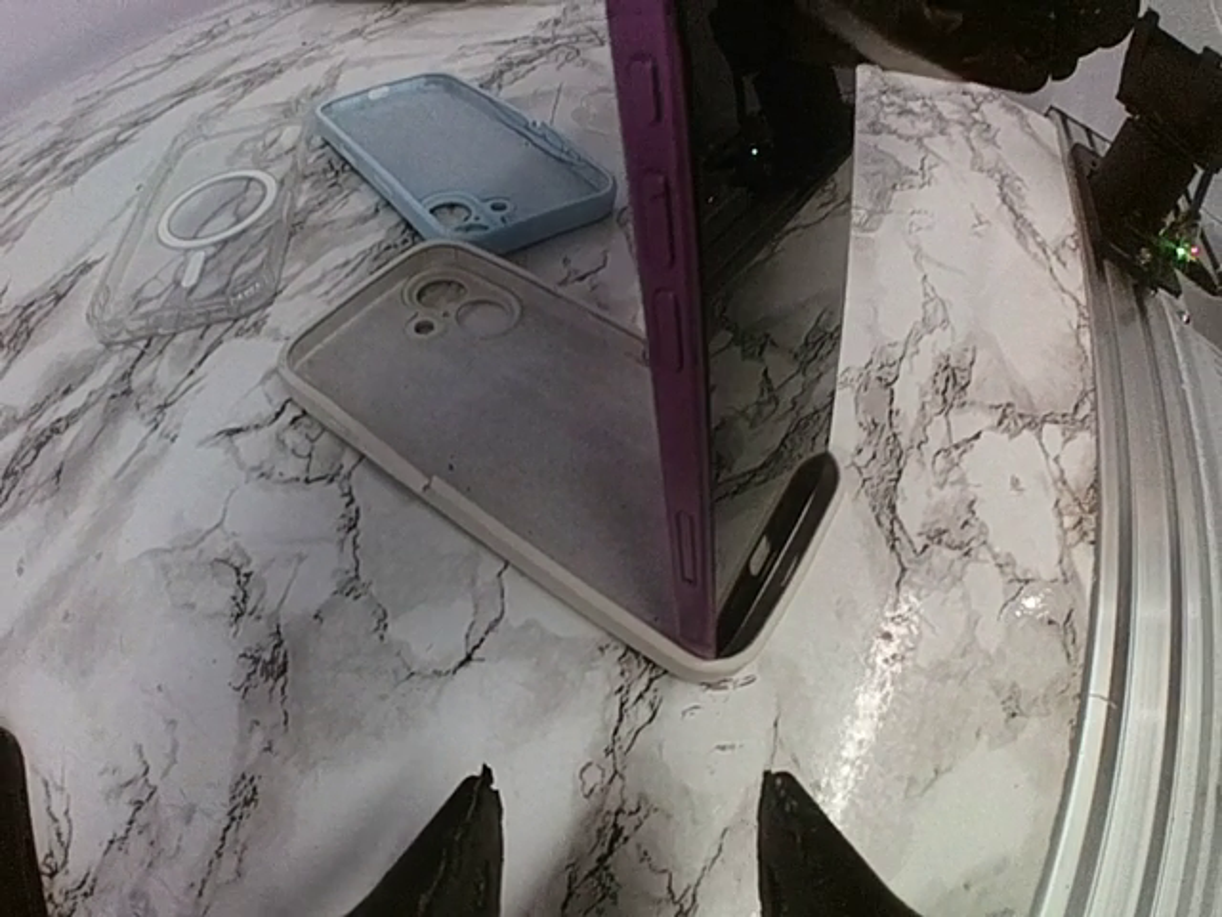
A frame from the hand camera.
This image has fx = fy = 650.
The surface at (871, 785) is 0.0cm above the table.
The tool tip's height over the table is 3.4cm.
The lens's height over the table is 14.0cm.
